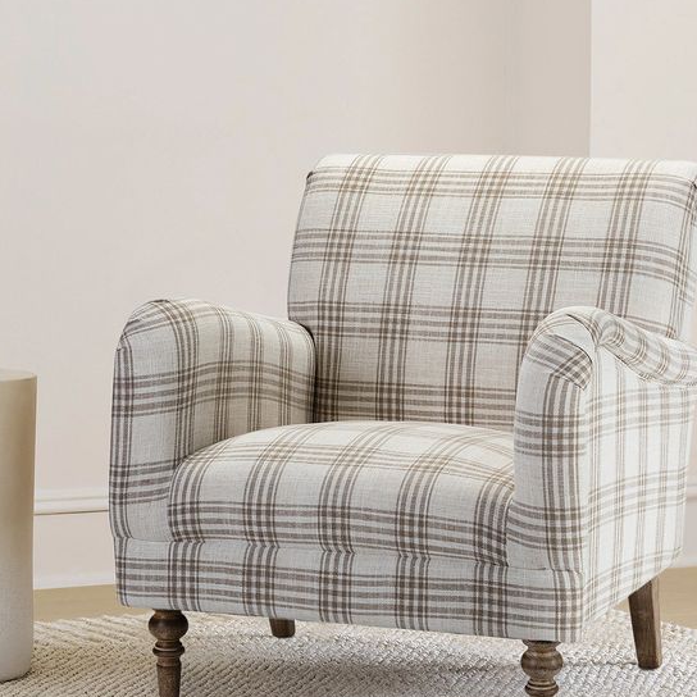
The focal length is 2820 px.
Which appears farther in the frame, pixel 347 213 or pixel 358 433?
pixel 347 213

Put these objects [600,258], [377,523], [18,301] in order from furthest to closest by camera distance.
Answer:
[18,301], [600,258], [377,523]

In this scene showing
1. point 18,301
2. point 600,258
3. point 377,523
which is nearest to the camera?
point 377,523

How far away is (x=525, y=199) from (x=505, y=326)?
0.23 m

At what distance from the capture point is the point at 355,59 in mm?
6273

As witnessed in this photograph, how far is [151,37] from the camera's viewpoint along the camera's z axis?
5.93 metres

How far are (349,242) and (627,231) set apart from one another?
1.75ft

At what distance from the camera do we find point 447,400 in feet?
14.7

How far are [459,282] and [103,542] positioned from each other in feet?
5.70

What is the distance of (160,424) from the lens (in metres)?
3.91

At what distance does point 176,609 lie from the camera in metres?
3.90

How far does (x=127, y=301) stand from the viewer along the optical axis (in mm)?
5985

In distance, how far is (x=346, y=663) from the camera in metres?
4.57

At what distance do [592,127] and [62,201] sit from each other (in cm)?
117

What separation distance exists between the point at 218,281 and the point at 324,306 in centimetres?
147

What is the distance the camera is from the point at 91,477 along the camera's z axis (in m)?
6.01

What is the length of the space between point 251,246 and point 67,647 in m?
1.59

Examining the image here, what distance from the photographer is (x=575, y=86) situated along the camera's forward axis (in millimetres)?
6203

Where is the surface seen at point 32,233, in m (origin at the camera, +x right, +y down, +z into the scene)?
(-0.65, -0.24, 5.83)

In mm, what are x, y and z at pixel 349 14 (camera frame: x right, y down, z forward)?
(1, -739, 6249)

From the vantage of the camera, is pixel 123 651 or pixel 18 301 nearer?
pixel 123 651

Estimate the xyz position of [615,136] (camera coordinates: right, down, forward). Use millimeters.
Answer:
(585, -465, 6176)

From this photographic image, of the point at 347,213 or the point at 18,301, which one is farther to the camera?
the point at 18,301
